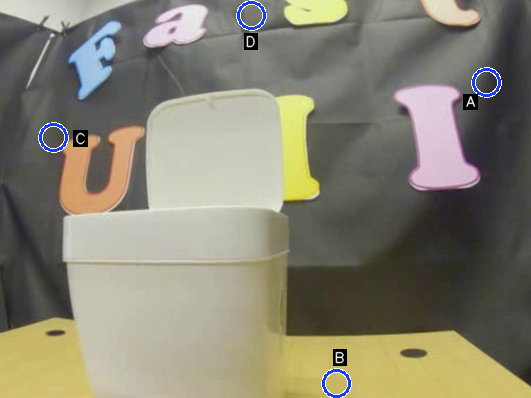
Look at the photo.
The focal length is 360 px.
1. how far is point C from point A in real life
51.2 inches
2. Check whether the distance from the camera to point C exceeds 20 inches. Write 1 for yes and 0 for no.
1
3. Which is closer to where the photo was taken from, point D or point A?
point A
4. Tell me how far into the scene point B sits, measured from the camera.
18.9 inches
